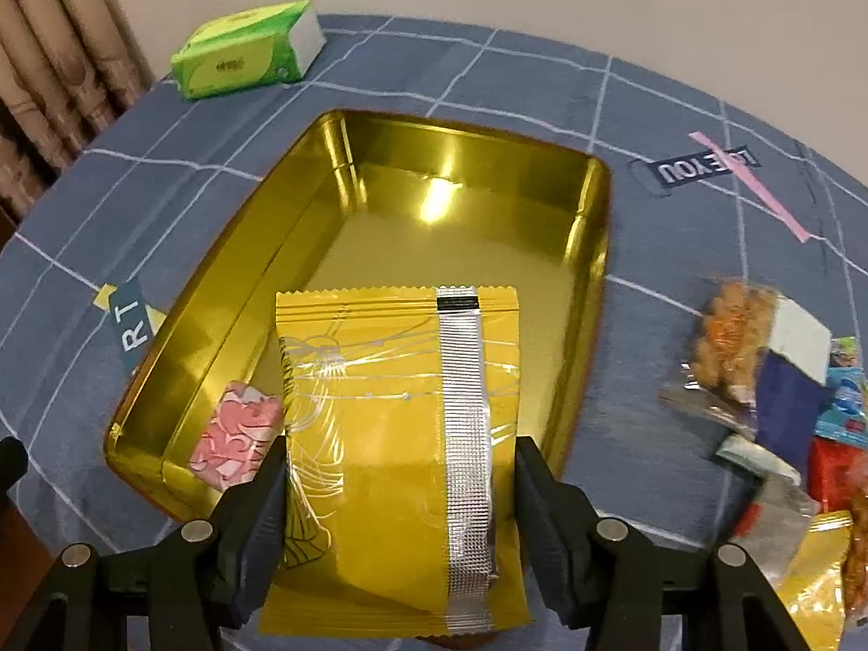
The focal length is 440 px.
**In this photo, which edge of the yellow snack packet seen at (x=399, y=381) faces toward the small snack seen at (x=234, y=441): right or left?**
Left.

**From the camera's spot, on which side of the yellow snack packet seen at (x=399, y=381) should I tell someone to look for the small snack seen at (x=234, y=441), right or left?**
Left.

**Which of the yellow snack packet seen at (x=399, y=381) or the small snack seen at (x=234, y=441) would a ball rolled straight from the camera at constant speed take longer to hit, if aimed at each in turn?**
The small snack.

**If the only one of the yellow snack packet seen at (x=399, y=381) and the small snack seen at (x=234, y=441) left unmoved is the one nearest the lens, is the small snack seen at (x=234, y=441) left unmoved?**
No.

